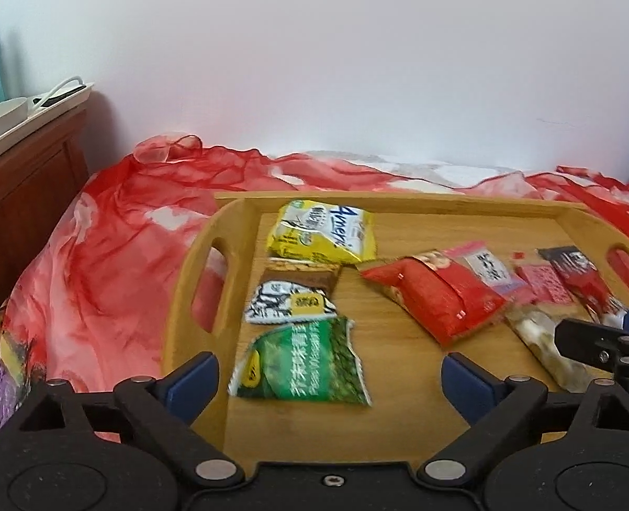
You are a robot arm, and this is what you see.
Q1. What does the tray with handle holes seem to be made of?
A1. Wood

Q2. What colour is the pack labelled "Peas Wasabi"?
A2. Mostly green

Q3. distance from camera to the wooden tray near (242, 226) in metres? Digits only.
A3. 0.311

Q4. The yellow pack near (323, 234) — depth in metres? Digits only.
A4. 0.282

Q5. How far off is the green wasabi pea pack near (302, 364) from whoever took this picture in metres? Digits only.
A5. 0.193

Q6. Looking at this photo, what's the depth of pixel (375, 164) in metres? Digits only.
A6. 0.487

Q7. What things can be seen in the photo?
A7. A wooden tray holding several small packs, a red and white cloth, part of a brown piece of furniture, a pale wall and the robot's gripper.

